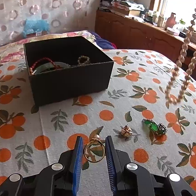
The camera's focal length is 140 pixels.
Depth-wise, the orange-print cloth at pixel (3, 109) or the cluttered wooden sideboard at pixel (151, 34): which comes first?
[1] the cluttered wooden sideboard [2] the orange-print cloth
[2]

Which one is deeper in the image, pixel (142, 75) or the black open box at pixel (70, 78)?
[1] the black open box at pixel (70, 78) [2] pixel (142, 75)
[2]

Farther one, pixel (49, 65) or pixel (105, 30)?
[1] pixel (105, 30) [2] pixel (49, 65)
[1]

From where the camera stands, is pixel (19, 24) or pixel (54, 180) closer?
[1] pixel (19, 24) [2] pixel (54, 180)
[2]

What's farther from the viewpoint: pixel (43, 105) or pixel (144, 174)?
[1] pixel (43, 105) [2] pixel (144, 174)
[1]

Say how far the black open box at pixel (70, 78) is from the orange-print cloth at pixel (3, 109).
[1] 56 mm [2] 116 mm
[2]

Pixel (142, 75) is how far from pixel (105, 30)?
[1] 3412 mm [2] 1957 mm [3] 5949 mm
[2]

